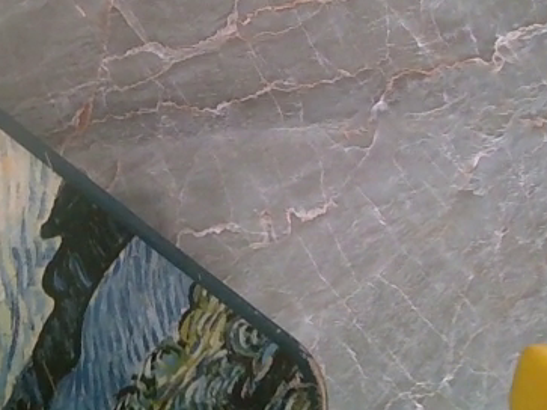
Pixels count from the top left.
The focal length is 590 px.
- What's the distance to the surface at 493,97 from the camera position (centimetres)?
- ~20.8 centimetres
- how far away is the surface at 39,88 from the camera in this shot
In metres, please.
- ~0.169 metres
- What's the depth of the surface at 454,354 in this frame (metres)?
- ~0.200 metres
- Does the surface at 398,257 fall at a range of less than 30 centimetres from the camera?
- Yes
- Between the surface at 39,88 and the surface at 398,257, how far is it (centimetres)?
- ~12.4 centimetres
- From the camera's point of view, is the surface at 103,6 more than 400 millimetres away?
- No
